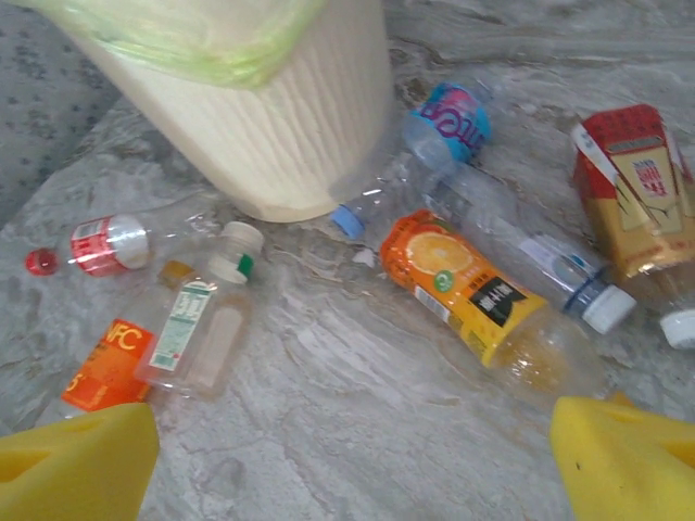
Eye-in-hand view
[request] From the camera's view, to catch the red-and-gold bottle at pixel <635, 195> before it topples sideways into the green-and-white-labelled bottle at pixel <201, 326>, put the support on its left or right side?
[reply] Left.
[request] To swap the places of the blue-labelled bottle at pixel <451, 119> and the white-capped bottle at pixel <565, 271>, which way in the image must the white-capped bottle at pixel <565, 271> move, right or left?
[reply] Left.
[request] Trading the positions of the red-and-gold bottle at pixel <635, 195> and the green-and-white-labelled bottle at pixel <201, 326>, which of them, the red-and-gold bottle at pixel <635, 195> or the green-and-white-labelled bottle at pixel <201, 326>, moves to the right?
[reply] The green-and-white-labelled bottle.
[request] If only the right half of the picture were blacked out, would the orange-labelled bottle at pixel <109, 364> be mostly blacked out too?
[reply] No.
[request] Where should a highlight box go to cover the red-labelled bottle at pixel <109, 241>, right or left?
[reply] Left.
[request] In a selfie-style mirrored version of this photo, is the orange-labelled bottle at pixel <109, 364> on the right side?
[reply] Yes.
